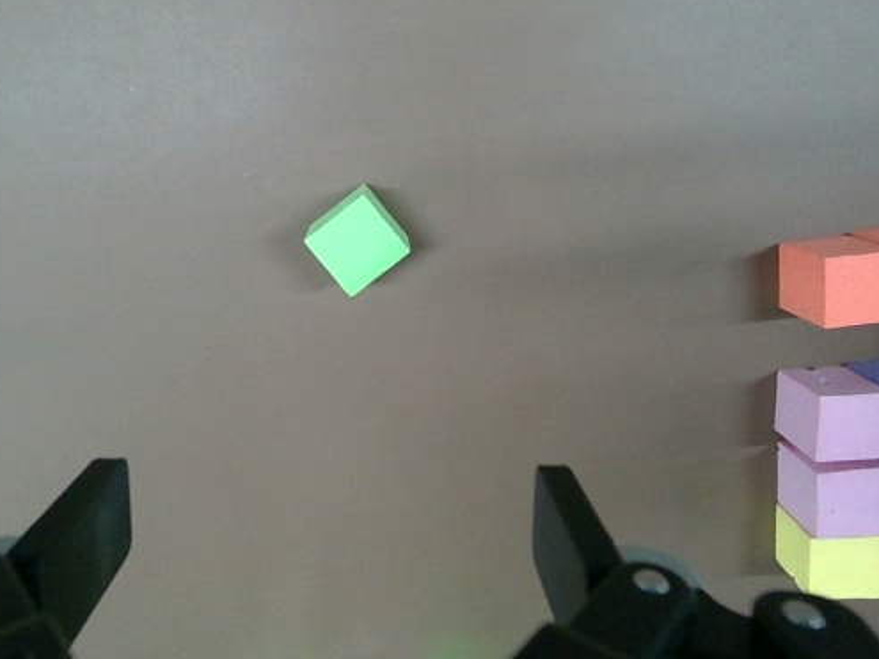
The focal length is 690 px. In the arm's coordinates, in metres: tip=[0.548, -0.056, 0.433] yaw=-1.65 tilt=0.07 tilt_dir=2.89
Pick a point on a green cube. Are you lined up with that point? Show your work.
Green cube: at (357, 240)
Where the gripper would land: (369, 243)
Error right in the image ≈ -0.009 m
Error up in the image ≈ 0.002 m
Image right, in the arm's axes = (cos(yaw), sin(yaw)) = (cos(-1.65), sin(-1.65)) = (-0.079, -0.997)
Image up, in the arm's axes = (-sin(yaw), cos(yaw)) = (0.997, -0.079)
Move = error right × image right + error up × image up = -0.009 × (-0.079, -0.997) + 0.002 × (0.997, -0.079) = (0.003, 0.009) m
Target = tip + move = (0.548, -0.056) + (0.003, 0.009) = (0.551, -0.047) m
Length of the move = √(0.003² + 0.009²) = 0.009 m
Lined up (within 0.02 m)? 0.009 < 0.02, so yes
